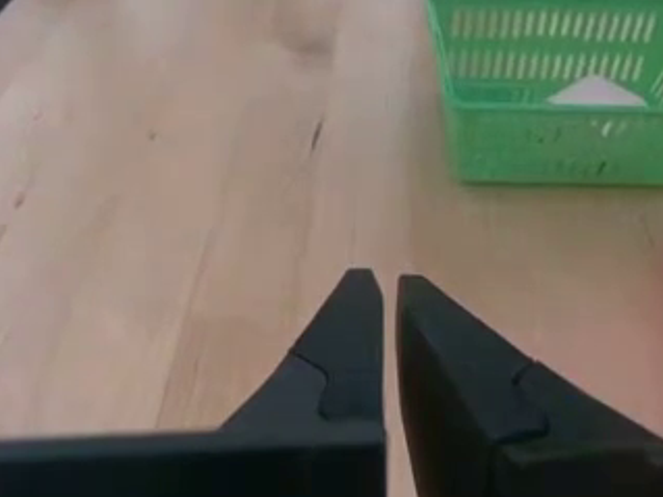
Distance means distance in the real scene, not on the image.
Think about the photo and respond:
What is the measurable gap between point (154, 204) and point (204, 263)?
0.157ft

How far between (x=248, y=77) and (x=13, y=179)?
14.4 cm

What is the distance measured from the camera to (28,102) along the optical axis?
38.0 cm

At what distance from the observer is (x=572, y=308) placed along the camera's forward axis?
28.6 cm

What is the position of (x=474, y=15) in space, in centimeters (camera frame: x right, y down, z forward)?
(8.2, -13.3, 37.4)

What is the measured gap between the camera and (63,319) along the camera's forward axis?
0.28 metres

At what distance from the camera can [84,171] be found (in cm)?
34.0

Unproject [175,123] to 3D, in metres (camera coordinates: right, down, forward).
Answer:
(-0.086, -0.069, 0.369)

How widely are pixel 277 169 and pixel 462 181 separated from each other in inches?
3.71

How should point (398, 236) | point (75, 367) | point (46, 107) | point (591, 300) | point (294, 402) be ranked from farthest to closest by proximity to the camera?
point (46, 107)
point (398, 236)
point (591, 300)
point (75, 367)
point (294, 402)

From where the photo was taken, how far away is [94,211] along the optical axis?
32.1cm

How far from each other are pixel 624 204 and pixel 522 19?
0.12 metres

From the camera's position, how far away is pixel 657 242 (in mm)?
314

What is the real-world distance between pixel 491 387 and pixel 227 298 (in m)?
0.23

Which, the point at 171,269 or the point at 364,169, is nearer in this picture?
the point at 171,269

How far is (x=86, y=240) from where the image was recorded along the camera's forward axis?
308mm

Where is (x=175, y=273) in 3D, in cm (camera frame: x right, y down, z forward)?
(-6.7, 1.0, 29.5)

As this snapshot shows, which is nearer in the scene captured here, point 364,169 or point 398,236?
point 398,236

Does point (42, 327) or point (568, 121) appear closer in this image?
point (42, 327)

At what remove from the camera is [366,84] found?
0.40 meters

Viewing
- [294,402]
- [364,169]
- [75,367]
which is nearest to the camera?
[294,402]

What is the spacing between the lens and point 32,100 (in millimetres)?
382

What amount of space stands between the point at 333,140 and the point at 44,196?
14.8cm
